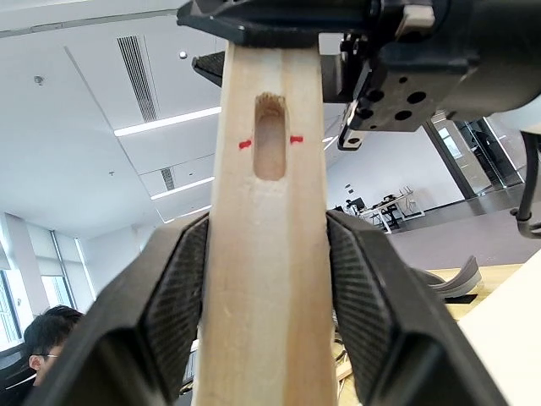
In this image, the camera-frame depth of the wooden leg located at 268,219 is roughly 8.5 centimeters.
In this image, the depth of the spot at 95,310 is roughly 5.3 centimeters.
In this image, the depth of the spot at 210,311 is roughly 7.7 centimeters.
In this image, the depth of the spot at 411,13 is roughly 9.0 centimeters.
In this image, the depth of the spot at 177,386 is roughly 6.6 centimeters.
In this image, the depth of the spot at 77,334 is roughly 4.8 centimeters.
